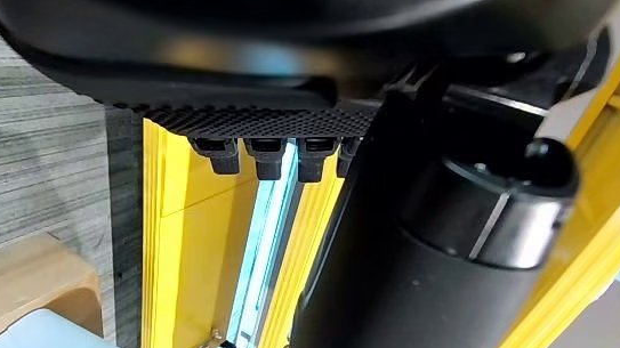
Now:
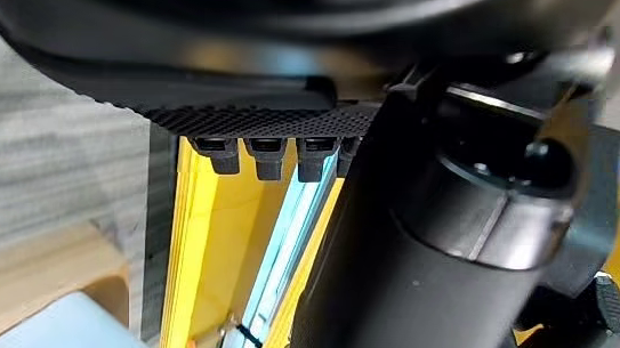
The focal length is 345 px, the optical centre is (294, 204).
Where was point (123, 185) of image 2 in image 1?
[83, 191]
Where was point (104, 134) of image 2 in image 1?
[57, 132]
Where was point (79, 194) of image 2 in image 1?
[33, 203]
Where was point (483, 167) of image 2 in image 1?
on the gripper
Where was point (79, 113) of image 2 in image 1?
[27, 108]
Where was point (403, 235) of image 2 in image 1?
on the gripper
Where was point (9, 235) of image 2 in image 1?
out of view
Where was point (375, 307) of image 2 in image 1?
on the gripper
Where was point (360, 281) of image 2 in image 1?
on the gripper
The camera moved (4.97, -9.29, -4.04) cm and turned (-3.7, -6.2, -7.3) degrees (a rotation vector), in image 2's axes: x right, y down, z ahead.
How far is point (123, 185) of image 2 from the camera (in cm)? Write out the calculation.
Match in image 1: (83, 191)
Lens distortion: small
Corrected for the turn = (83, 191) rotated by (3.7, 6.2, 7.3) degrees = (134, 147)
Parallax in y = 147 − 185 = -38 px
Pixels from centre = 147 − 204 = -57 px
Depth = (focal length × move down − pixels from centre × move ahead) ÷ parallax = (345 × (-9.29) − (-57) × (-4.04)) ÷ (-38) = (-3205.05 − 230.28) ÷ (-38) = -3435.33 ÷ (-38) = 90.4 cm
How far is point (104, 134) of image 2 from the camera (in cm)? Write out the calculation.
Match in image 1: (57, 132)
Lens distortion: small
Corrected for the turn = (57, 132) rotated by (3.7, 6.2, 7.3) degrees = (116, 88)
Parallax in y = 88 − 134 = -46 px
Pixels from centre = 88 − 204 = -116 px
Depth = (focal length × move down − pixels from centre × move ahead) ÷ parallax = (345 × (-9.29) − (-116) × (-4.04)) ÷ (-46) = (-3205.05 − 468.64) ÷ (-46) = -3673.69 ÷ (-46) = 79.9 cm
